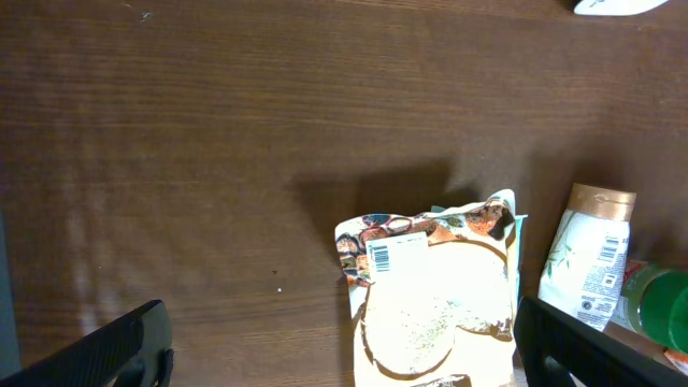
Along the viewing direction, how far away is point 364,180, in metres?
~0.310 metres
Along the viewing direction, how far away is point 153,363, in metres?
~0.087 metres
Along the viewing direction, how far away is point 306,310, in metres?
~0.310 metres
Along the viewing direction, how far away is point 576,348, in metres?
~0.072 metres
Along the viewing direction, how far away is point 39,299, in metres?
~0.268 metres
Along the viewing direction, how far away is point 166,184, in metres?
~0.279 metres
